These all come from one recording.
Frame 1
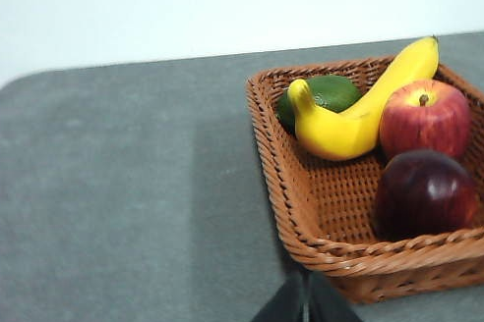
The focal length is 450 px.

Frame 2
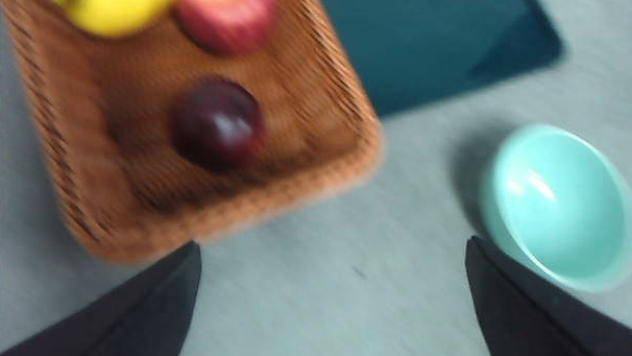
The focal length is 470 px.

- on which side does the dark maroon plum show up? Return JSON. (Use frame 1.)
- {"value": "right"}
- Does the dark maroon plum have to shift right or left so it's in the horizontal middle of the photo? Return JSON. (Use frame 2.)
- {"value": "right"}
